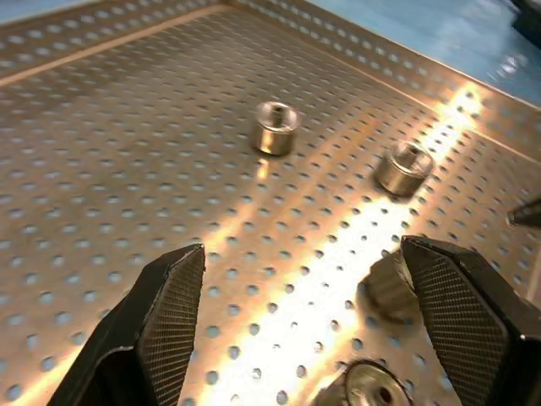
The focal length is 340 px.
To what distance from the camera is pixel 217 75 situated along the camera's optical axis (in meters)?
0.301

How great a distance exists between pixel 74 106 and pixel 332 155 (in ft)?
0.666

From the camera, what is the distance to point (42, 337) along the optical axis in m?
0.159

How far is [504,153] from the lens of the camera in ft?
1.009

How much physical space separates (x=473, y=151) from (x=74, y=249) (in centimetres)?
32.4

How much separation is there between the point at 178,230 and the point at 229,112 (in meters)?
0.118

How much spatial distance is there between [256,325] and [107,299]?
0.080 meters

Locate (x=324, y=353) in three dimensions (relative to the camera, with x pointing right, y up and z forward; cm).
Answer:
(2.6, -7.9, 17.5)

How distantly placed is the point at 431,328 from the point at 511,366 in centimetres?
3.0

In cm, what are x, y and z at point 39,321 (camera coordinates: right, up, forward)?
(-11.7, -5.9, 16.3)

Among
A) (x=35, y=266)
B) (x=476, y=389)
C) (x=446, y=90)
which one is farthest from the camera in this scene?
(x=446, y=90)

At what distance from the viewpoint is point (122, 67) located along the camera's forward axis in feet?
0.948

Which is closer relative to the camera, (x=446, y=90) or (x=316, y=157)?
(x=316, y=157)

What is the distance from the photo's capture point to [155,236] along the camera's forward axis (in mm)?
200

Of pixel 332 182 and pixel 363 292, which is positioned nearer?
pixel 363 292

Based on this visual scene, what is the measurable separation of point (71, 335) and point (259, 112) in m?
0.183

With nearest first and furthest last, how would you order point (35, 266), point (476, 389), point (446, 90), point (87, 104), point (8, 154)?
point (476, 389) → point (35, 266) → point (8, 154) → point (87, 104) → point (446, 90)

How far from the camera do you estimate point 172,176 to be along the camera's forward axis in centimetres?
22.8

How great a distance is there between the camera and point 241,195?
0.226 m

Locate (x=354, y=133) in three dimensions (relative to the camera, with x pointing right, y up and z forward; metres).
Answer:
(0.068, 0.060, 0.285)

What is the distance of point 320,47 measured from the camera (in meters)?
0.363

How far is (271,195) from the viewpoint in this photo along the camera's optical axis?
22.9 cm
